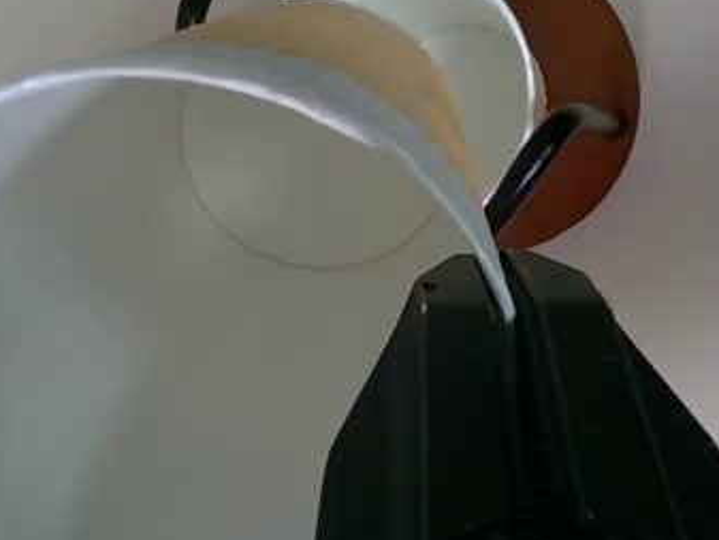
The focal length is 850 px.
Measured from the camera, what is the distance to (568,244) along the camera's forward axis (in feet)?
0.943

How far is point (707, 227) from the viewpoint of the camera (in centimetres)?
27.1

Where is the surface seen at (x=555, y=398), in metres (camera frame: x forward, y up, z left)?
(0.067, -0.010, -0.016)

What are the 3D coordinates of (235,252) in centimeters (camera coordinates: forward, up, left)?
(16.9, 0.4, 2.4)

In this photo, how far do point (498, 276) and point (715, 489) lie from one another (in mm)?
28

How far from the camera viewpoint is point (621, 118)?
0.879 ft

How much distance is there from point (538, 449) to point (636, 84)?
0.748 feet

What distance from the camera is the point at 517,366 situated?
7.4 cm

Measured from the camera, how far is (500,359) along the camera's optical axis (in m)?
0.074

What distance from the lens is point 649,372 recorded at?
2.75 inches

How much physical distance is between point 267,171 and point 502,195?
47 millimetres

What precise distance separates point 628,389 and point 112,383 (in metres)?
0.079

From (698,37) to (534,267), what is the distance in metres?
0.212

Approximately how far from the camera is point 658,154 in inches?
10.67

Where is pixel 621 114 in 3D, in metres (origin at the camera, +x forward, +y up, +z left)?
(0.268, 0.051, -0.086)

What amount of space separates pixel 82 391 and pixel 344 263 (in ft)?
0.221

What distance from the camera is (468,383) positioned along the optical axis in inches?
2.73

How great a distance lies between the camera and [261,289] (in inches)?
6.49
